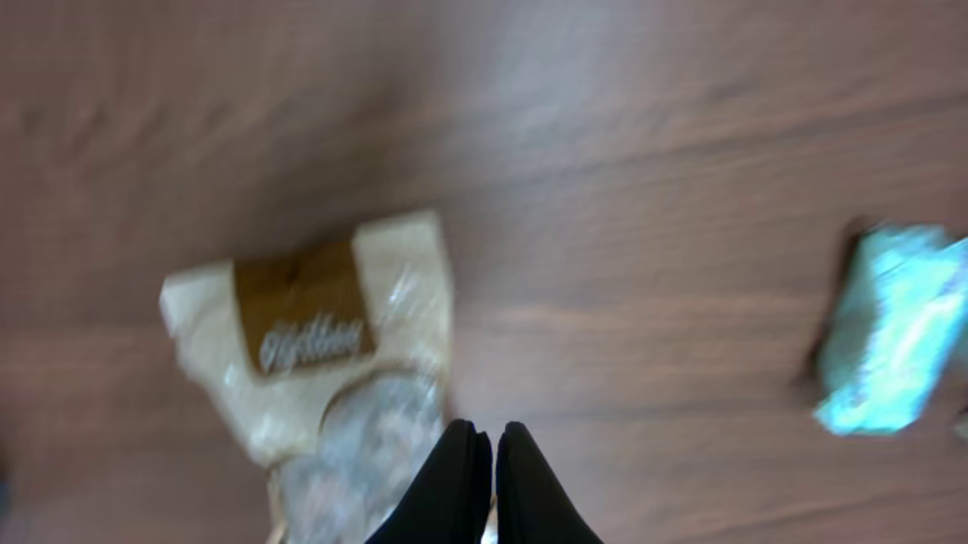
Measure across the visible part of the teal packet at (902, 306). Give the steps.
True size: about 13.3 cm
Opposite edges: (858, 432), (931, 225)
Apparent size = sqrt((931 - 858)^2 + (432 - 225)^2) = 219 px
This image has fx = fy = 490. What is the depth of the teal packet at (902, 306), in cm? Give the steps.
Distance = focal length * true size / apparent size = 490 * 13.3 / 219 = 29.8 cm
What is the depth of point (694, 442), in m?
0.33
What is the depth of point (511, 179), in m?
0.27
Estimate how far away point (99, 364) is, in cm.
28.4
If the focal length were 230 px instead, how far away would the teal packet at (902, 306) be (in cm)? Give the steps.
Distance = focal length * true size / apparent size = 230 * 13.3 / 219 = 14.0 cm
